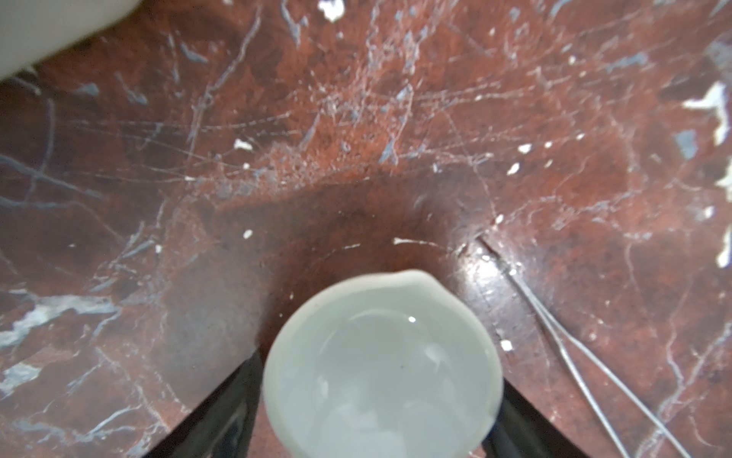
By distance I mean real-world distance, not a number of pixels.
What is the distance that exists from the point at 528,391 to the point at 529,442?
46mm

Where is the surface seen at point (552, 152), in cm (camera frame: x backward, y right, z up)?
(-7.6, 5.6, 2.1)

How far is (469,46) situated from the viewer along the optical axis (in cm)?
6.9

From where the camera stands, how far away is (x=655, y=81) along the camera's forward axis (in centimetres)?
7.1

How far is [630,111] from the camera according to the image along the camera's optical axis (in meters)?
0.073

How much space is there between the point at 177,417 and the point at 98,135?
0.102m

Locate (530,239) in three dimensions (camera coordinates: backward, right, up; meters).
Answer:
(-0.083, 0.054, -0.004)

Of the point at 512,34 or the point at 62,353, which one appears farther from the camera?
the point at 62,353

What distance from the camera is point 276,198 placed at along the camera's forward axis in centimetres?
8.0

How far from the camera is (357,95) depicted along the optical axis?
0.072 m

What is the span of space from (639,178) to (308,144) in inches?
3.96

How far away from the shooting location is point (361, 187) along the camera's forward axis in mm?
79

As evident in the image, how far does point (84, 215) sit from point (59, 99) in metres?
0.032

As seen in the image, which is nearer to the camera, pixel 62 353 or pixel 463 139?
pixel 463 139

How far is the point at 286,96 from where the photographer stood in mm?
73

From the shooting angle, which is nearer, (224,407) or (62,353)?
(224,407)

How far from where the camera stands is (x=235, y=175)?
0.258 feet
